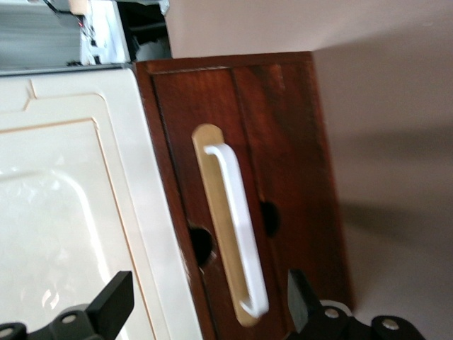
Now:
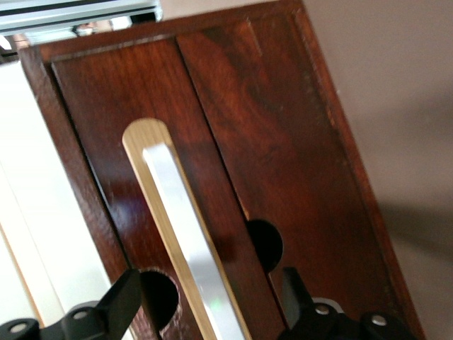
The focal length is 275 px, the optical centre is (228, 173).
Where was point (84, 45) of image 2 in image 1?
[175, 66]
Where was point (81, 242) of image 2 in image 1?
[158, 204]
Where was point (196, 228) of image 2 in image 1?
[243, 202]
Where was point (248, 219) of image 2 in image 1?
[264, 201]
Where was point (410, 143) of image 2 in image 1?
[367, 164]
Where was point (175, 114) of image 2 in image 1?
[226, 123]
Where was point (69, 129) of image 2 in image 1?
[159, 124]
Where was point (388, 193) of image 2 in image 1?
[347, 194]
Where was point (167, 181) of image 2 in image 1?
[230, 170]
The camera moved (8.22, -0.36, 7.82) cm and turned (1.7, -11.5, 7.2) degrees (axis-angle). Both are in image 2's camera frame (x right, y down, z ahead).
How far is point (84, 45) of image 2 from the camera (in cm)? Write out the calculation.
Match in image 1: (175, 66)
Lens distortion: small
With the camera's turn undone = (175, 66) rotated by (-1.7, 11.5, -7.2) degrees = (219, 81)
Parallax in x = 219 - 84 = 135 px
Pixels from centre = 219 - 228 = -9 px
Depth = (focal length * move right - pixels from centre * move ahead) / parallax = (275 * 8.22 - (-9) * 7.82) / 135 = (2260.5 - (-70.38)) / 135 = 2330.88 / 135 = 17.3 cm
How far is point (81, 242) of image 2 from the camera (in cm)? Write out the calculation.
Match in image 1: (158, 204)
Lens distortion: small
With the camera's turn undone = (158, 204) rotated by (-1.7, 11.5, -7.2) degrees = (219, 216)
Parallax in x = 219 - 81 = 138 px
Pixels from centre = 219 - 228 = -9 px
Depth = (focal length * move right - pixels from centre * move ahead) / parallax = (275 * 8.22 - (-9) * 7.82) / 138 = (2260.5 - (-70.38)) / 138 = 2330.88 / 138 = 16.9 cm
